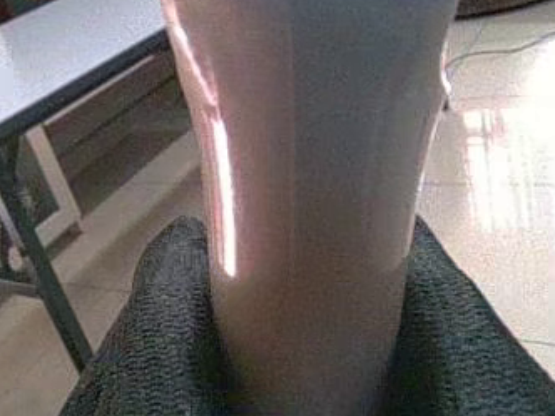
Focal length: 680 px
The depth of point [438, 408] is 65 mm.
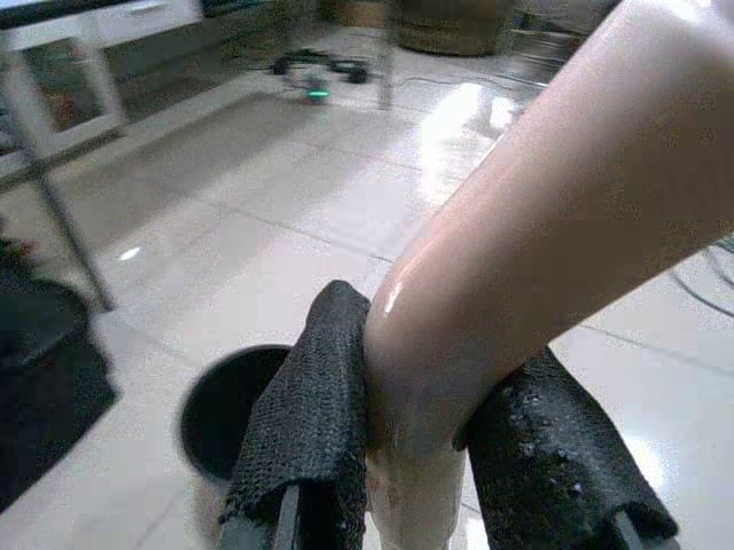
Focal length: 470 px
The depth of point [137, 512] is 846 mm.
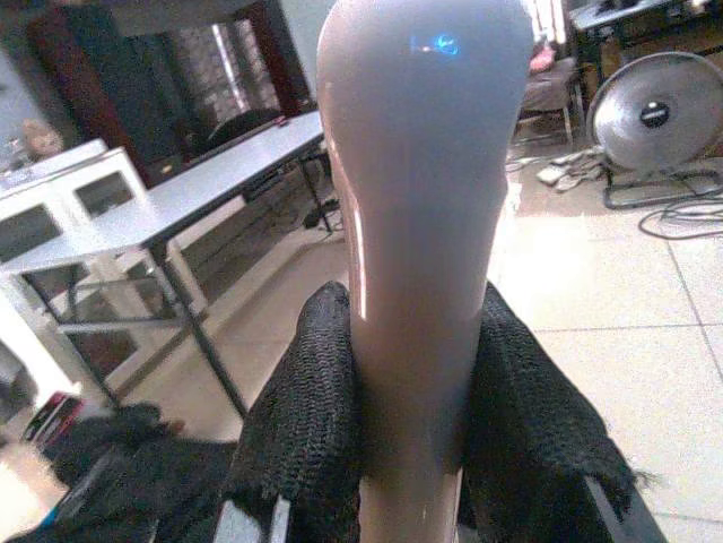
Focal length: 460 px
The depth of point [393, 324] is 63 mm.
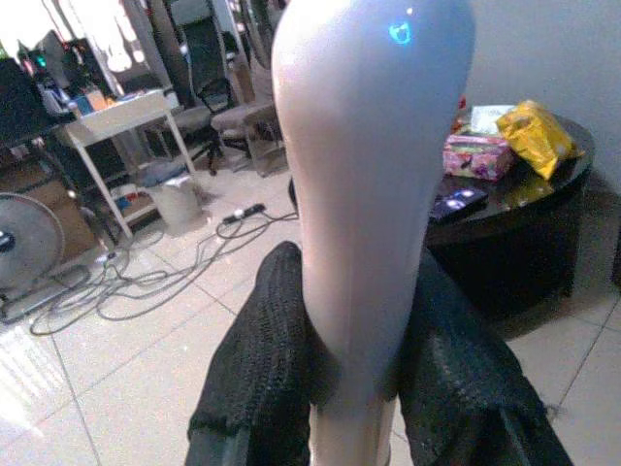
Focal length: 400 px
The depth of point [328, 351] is 70 mm.
